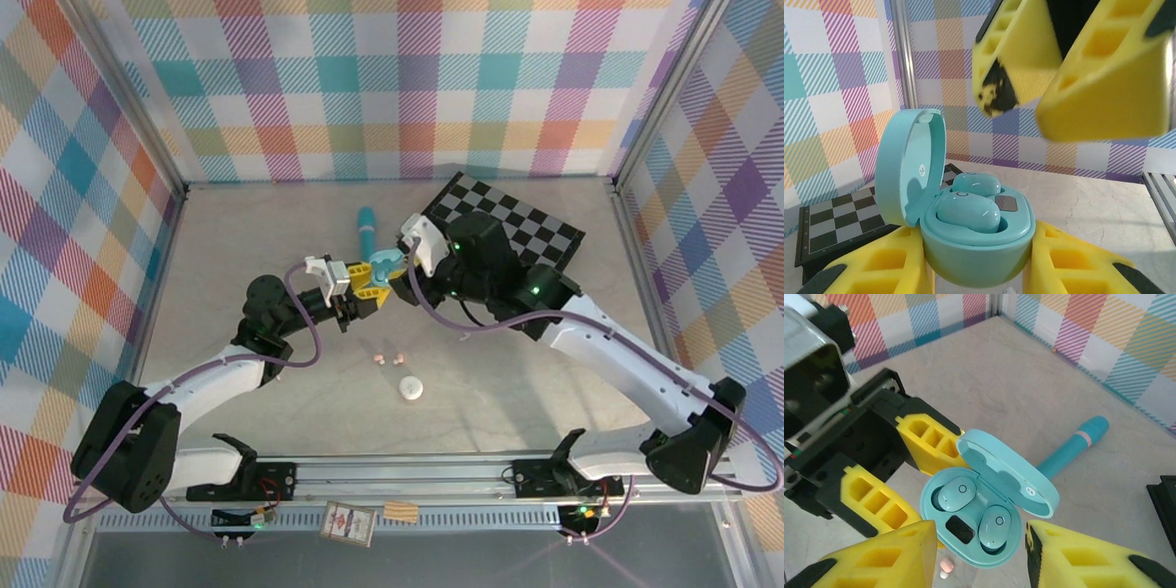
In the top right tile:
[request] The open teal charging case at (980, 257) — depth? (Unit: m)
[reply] 0.065 m
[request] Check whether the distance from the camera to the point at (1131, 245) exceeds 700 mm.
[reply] no
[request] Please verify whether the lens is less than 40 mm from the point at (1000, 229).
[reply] no
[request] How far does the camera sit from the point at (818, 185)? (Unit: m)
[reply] 0.569 m
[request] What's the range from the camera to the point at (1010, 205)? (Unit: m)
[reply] 0.085 m
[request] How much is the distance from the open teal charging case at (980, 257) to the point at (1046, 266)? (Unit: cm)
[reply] 1.8 cm
